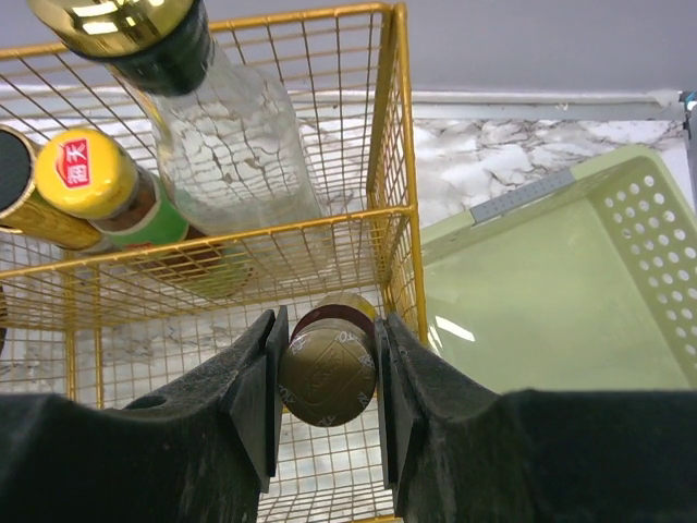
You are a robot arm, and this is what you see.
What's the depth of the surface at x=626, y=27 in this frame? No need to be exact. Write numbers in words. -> Thirty-three centimetres.
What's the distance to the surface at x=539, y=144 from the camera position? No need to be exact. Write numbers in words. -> Forty centimetres.
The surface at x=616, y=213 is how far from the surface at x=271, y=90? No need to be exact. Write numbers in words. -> Thirty-three centimetres.
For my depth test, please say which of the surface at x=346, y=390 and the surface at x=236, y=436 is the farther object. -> The surface at x=346, y=390.
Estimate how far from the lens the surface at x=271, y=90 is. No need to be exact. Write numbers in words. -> Fifteen centimetres.
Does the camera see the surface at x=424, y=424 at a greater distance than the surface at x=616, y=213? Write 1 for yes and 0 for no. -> 0
